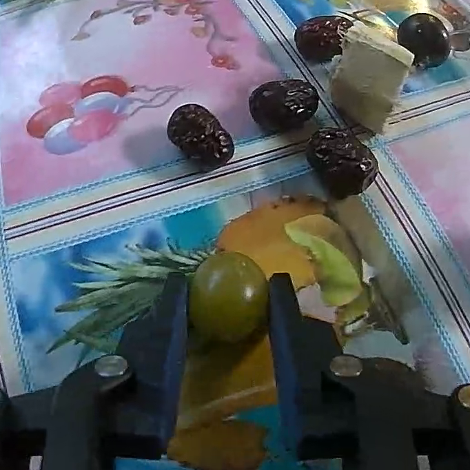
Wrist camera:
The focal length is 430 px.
The grape — how wide is it in reality?
1. 2.1 centimetres
2. 3.7 centimetres
=> 1
Estimate the distance between the camera and the grape.
1. 10.5 centimetres
2. 5.1 centimetres
3. 2.5 centimetres
=> 1
